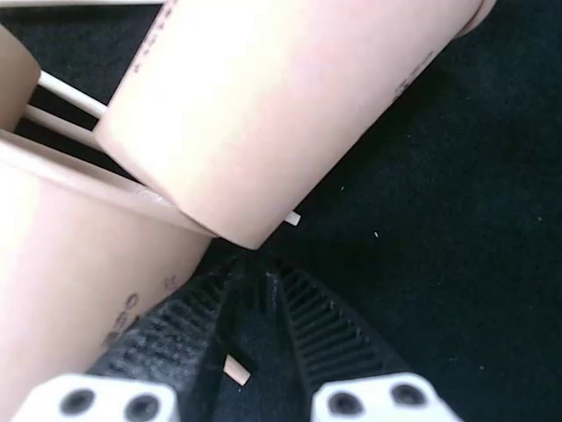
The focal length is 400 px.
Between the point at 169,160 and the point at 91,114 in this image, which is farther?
the point at 91,114

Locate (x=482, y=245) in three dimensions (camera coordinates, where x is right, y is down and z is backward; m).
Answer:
(0.073, 0.014, -0.141)

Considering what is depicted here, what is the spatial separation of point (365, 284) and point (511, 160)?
67 millimetres

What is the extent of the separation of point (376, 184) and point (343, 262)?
0.101 ft

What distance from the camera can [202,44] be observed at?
9.6cm

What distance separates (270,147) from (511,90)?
95 millimetres

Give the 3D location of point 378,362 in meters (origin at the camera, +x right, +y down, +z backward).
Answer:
(0.022, 0.034, -0.087)

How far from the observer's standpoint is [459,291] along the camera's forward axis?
0.142 meters

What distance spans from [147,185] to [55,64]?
85 mm

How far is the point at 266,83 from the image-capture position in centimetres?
9.6

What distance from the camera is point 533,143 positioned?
0.455ft

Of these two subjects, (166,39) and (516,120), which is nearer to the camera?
(166,39)

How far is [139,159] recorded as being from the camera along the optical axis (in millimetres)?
105

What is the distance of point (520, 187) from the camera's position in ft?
0.457

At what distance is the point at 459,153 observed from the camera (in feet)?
0.467

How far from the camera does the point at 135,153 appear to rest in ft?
0.343

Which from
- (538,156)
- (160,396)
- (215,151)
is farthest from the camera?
(538,156)

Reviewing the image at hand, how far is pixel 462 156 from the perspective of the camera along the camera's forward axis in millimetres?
142

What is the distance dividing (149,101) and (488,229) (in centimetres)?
11.9

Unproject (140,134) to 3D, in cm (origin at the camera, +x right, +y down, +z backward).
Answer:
(-3.5, -1.8, -10.4)

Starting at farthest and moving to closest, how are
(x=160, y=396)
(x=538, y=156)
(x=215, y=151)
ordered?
(x=538, y=156), (x=215, y=151), (x=160, y=396)

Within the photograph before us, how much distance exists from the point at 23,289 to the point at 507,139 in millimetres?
153

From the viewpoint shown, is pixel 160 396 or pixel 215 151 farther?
pixel 215 151
